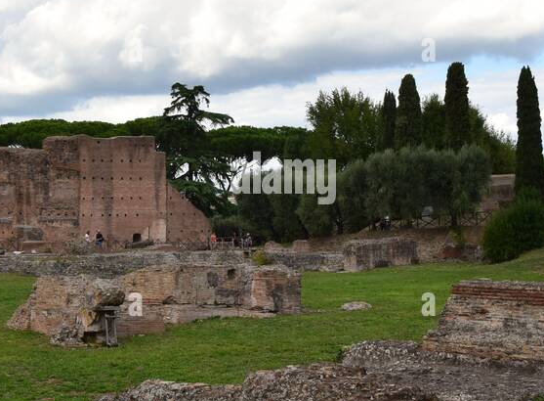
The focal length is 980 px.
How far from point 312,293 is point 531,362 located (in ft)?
51.9

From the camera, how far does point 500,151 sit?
66.4 m

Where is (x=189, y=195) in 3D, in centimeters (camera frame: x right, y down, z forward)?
(-524, -33, 6253)

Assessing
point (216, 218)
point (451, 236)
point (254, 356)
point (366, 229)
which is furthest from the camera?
point (216, 218)

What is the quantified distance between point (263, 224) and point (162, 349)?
3993 cm

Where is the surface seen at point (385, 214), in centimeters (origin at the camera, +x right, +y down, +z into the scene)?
(530, 67, 4560)

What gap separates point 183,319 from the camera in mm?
20952

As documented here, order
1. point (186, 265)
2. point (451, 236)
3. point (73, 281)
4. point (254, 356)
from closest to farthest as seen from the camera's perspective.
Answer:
point (254, 356)
point (73, 281)
point (186, 265)
point (451, 236)

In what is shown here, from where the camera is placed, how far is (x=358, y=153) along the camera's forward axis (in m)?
59.8

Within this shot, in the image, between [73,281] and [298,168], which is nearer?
[73,281]

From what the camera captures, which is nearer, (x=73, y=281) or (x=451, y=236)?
(x=73, y=281)

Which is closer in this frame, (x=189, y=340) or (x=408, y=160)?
(x=189, y=340)

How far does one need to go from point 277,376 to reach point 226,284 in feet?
56.8

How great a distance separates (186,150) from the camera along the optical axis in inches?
2571

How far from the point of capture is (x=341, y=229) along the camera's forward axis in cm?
5238

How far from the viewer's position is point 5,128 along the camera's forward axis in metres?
76.9

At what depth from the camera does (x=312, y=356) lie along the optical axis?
1524cm

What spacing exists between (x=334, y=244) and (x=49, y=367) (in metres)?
35.6

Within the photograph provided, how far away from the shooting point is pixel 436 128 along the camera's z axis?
5401 cm

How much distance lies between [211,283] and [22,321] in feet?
16.9

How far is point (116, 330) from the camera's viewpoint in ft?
59.6

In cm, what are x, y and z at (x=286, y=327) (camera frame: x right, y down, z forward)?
(29, 254, 1950)

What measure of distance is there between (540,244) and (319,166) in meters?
22.2
